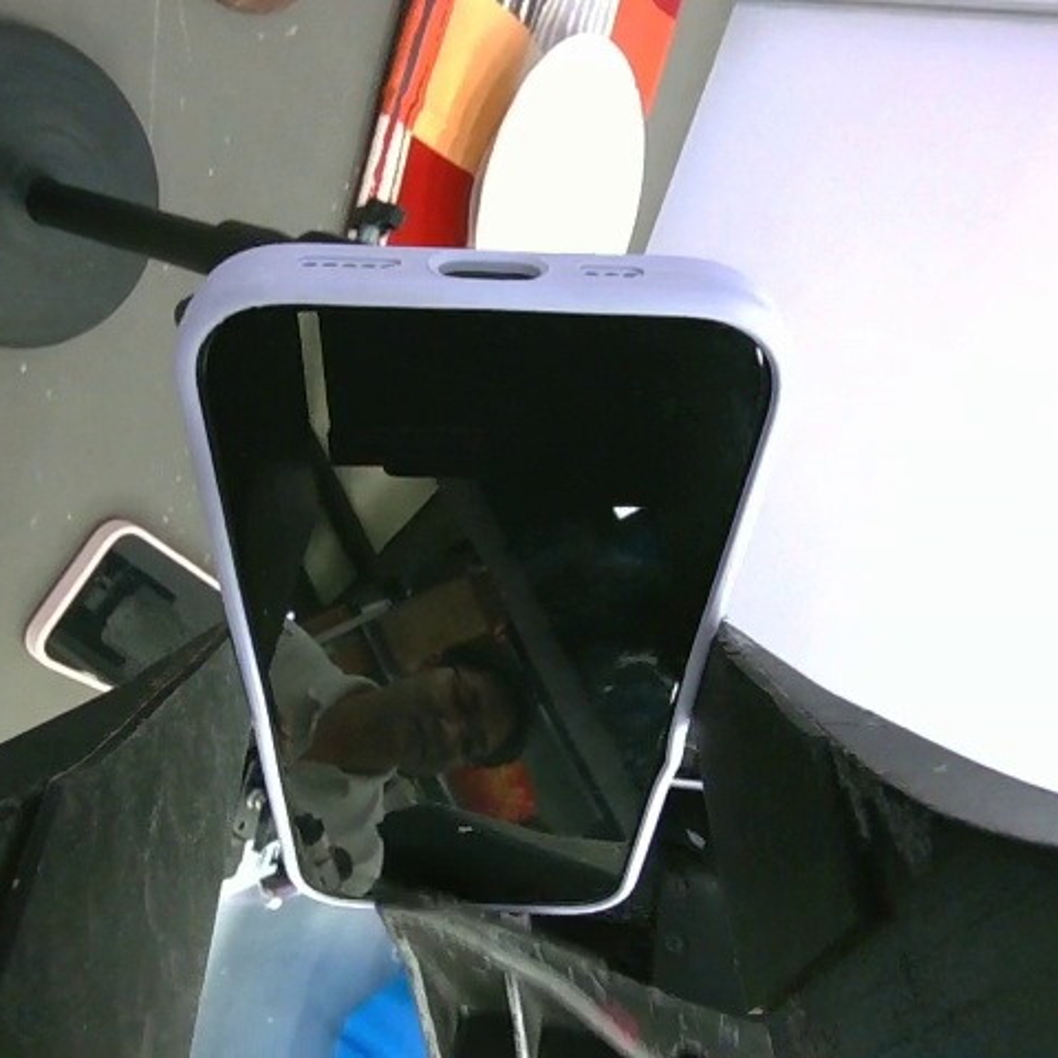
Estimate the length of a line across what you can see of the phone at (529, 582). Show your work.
True size ≈ 7.1 cm
Edges: (219, 570), (726, 590)
Size in the image = √((726 − 219)² + (590 − 570)²) = 507 px
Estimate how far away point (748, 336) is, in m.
0.097
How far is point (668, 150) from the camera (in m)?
0.768
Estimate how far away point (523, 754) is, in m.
0.146
